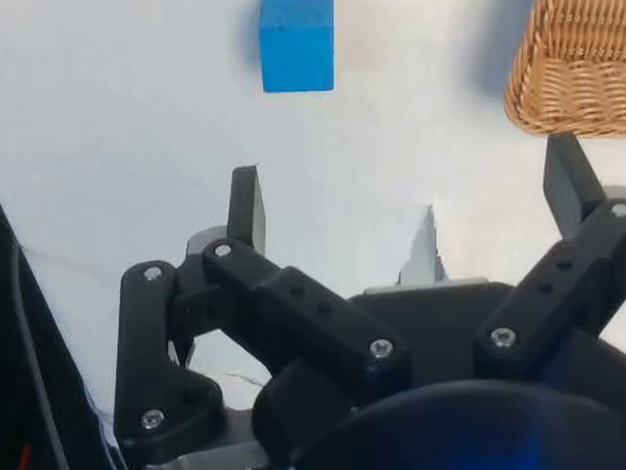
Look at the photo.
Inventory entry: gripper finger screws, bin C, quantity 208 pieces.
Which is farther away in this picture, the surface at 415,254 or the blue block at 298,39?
The surface at 415,254 is the farther one.

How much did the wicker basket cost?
The photo can't show what the basket cost.

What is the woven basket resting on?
A white surface.

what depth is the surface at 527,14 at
Maybe 22.8 inches.

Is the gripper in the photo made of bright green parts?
No, its parts are mostly black.

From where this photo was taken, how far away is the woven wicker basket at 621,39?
Close to 22.9 inches.

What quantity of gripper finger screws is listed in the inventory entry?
208 pieces

